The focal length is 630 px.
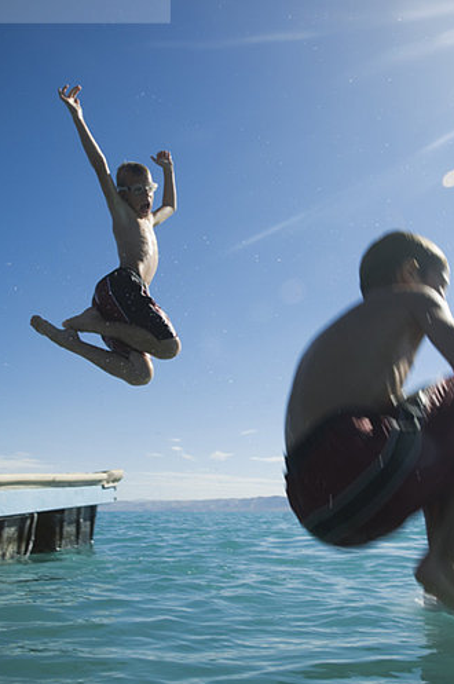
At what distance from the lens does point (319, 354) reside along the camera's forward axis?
265 cm

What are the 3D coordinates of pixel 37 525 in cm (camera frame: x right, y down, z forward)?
(-416, 402, 1404)

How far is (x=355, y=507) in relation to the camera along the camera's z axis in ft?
8.21

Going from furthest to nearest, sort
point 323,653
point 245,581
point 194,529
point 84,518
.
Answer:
point 194,529 → point 84,518 → point 245,581 → point 323,653

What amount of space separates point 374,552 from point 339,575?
11.1 feet

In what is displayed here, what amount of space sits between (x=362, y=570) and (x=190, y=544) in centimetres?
793

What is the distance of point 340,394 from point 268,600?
5.95 metres

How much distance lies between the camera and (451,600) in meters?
2.42

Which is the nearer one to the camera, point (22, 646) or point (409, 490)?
point (409, 490)

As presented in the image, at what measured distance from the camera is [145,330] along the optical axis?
420 cm

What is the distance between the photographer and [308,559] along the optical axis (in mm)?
12060

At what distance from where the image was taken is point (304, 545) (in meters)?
15.2

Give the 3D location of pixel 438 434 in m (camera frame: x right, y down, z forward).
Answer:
(0.80, 0.35, 2.40)

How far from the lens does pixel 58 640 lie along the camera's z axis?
224 inches

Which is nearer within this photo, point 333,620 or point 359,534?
point 359,534

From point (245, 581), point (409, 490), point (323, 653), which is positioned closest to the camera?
point (409, 490)

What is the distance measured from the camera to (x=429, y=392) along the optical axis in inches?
99.8

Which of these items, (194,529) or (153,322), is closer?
(153,322)

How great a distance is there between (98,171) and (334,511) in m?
2.71

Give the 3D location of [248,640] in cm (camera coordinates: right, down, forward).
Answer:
(19, 264, 563)

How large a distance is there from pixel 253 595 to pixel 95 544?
1069 centimetres

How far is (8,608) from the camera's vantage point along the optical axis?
7350 millimetres

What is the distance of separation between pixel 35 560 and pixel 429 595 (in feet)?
38.1
